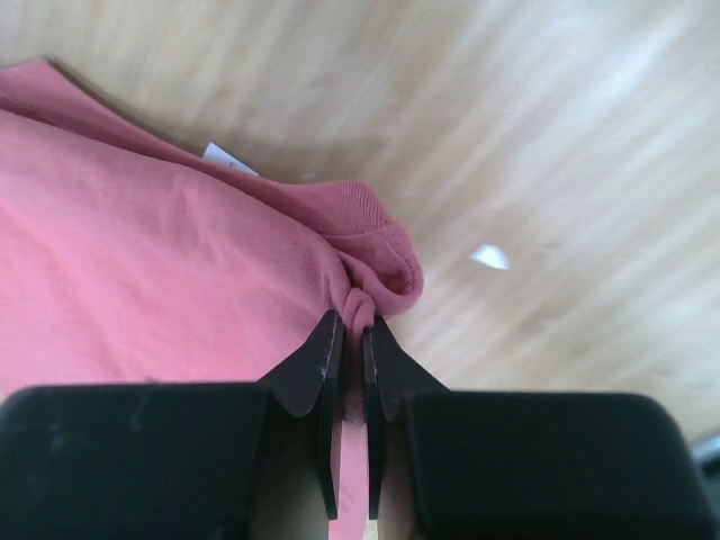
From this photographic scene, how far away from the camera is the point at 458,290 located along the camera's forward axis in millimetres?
212

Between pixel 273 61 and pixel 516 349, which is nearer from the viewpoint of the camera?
pixel 273 61

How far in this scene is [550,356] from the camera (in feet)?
0.72

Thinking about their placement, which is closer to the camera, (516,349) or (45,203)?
(45,203)

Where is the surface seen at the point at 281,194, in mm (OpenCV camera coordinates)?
(-31, -29, 168)

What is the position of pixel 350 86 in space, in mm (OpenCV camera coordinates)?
(-5, -74, 177)

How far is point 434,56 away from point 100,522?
174 millimetres

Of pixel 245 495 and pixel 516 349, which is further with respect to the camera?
pixel 516 349

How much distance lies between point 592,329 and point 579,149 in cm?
8.7

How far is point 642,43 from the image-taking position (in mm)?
151

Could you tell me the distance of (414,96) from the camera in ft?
0.57

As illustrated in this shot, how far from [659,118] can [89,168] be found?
21.8 centimetres

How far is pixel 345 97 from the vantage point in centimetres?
17.9

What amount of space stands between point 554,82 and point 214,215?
5.42 inches

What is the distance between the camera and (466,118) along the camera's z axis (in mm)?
174

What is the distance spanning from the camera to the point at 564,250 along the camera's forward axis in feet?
0.63

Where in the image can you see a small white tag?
[231,160]

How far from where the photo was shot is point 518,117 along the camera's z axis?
0.17 metres
